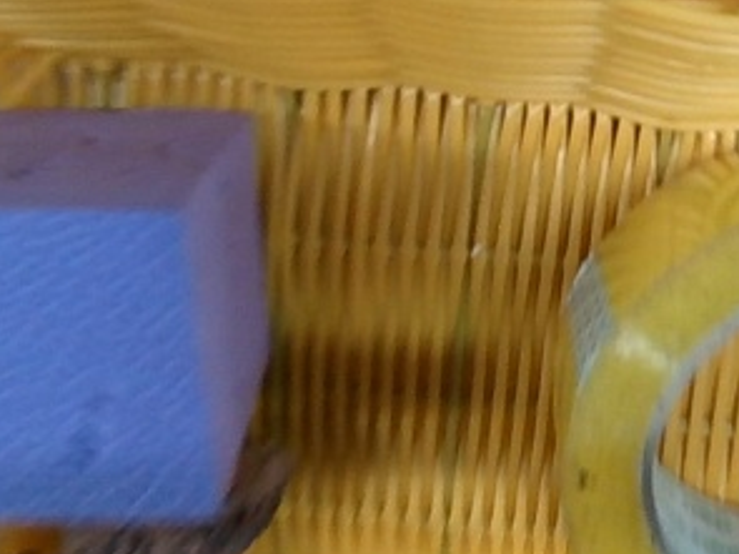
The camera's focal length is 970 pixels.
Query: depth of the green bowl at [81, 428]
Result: not in the image
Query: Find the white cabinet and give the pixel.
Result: can't see any white cabinet
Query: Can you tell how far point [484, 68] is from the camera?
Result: around 187mm
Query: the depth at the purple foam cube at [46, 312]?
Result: around 170mm
